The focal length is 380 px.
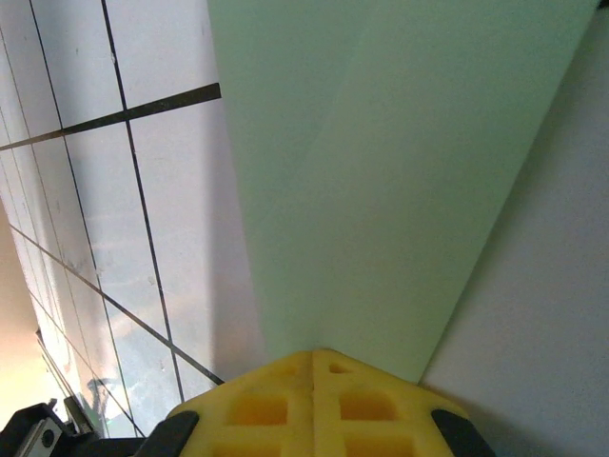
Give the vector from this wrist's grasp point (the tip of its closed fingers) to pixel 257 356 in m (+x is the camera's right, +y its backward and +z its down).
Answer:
(-0.017, -0.023, 0.004)

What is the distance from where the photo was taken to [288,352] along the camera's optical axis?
0.334 ft

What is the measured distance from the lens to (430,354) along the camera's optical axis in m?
0.069

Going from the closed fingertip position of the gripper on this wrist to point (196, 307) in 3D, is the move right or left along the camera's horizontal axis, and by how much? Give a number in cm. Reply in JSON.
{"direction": "left", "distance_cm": 4.2}

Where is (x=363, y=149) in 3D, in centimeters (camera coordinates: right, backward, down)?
(1.1, -6.9, -1.5)

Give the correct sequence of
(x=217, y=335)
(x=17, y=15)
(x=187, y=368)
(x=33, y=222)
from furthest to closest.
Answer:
(x=33, y=222) > (x=17, y=15) > (x=187, y=368) > (x=217, y=335)

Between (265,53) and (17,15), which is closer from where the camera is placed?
(265,53)

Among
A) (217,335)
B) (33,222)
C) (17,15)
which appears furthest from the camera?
(33,222)

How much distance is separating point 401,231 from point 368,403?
1.31 inches

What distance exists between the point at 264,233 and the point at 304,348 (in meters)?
0.031

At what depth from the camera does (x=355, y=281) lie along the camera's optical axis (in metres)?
0.078

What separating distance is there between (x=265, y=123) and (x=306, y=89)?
0.015 metres

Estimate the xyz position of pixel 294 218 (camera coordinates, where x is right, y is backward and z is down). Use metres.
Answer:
(-0.002, -0.087, -0.003)

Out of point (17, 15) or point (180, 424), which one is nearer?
point (180, 424)

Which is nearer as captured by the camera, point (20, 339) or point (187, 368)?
point (187, 368)

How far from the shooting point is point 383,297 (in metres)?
0.074

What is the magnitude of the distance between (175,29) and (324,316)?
8.8 cm

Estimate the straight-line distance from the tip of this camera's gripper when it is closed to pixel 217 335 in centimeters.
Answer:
5.2

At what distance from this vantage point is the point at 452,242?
61mm

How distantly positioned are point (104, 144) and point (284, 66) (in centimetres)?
12.6

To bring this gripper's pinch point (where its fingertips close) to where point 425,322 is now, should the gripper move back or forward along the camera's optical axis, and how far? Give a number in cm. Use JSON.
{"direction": "back", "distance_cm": 2.5}

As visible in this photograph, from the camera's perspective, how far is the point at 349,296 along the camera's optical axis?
80 mm

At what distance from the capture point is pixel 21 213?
41.8cm

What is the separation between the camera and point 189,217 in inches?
4.97

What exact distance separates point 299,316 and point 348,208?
0.112 feet

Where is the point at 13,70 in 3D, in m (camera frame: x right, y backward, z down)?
(-0.207, -0.265, -0.115)

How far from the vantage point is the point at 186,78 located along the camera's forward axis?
107 millimetres
